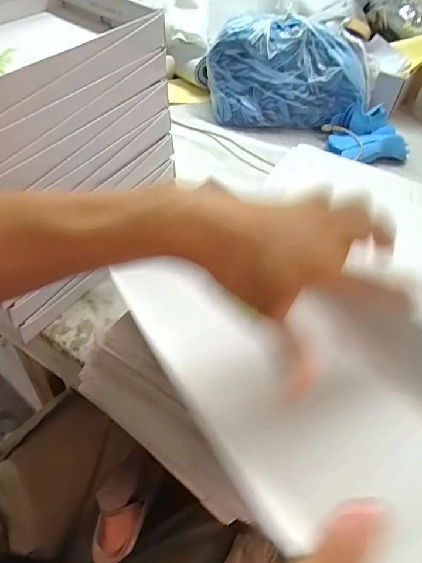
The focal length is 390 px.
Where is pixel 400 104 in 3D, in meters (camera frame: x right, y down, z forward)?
(0.465, -0.433, 0.966)

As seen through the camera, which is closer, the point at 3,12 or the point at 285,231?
the point at 285,231

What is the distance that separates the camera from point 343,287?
26.4 cm

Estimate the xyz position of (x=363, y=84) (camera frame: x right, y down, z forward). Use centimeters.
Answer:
(32.2, -41.6, 83.2)

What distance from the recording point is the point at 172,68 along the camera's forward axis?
0.949m

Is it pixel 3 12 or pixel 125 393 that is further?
pixel 3 12

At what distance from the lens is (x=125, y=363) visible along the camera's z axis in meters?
0.340

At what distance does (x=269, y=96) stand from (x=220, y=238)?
0.702 meters

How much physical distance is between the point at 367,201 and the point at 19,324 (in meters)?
0.377

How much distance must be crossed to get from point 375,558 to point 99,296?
0.416 m

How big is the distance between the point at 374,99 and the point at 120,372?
0.883 meters

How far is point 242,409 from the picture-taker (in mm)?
266

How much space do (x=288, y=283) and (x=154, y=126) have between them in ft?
1.110

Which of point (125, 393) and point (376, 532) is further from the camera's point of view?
point (125, 393)

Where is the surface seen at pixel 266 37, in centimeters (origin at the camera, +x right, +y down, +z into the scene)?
(11.1, -48.3, 78.1)

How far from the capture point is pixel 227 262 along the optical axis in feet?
0.766

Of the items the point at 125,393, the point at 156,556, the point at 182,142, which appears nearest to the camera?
the point at 125,393

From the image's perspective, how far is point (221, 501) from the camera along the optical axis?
0.354 m

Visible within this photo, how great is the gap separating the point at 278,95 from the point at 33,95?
620 millimetres

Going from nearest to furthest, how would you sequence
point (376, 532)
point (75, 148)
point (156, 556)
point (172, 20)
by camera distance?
point (376, 532), point (75, 148), point (156, 556), point (172, 20)

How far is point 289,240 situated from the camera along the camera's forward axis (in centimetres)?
23.8

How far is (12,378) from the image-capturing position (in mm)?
1005

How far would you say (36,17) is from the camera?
0.429 metres
